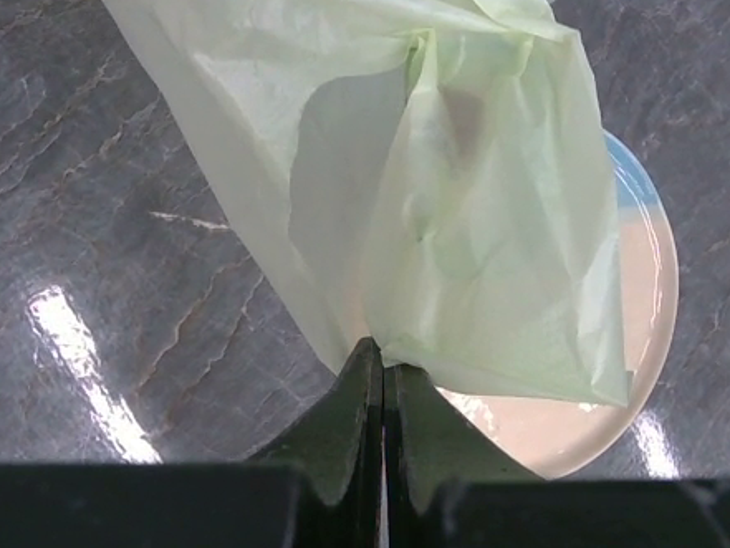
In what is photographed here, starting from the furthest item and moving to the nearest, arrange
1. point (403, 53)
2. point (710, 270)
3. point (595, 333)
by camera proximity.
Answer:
point (710, 270) → point (403, 53) → point (595, 333)

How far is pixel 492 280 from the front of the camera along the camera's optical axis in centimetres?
12.2

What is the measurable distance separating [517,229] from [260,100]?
0.069m

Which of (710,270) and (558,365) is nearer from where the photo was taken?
(558,365)

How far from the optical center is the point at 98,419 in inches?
11.66

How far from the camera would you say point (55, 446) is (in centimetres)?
29.1

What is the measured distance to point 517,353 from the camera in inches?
4.72

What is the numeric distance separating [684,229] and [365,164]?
31.9 cm

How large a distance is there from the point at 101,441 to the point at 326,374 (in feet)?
0.353

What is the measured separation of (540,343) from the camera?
119 millimetres

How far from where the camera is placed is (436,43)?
0.453 ft

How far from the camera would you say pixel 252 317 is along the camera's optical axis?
1.029ft

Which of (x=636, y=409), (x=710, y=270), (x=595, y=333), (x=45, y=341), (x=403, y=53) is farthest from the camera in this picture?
(x=710, y=270)

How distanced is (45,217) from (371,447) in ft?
0.794

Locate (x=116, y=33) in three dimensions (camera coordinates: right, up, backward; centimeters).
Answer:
(-10.7, 10.3, -28.1)

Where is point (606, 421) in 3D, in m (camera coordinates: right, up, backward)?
(0.144, -0.088, -0.379)

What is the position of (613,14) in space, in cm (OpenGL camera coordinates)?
(14.2, 14.9, -36.2)

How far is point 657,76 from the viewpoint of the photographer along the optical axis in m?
0.377

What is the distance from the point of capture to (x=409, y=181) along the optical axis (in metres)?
0.132

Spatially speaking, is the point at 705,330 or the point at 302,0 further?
the point at 705,330

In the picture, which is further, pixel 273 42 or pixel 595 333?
pixel 273 42

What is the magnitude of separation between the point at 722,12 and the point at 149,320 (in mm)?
379
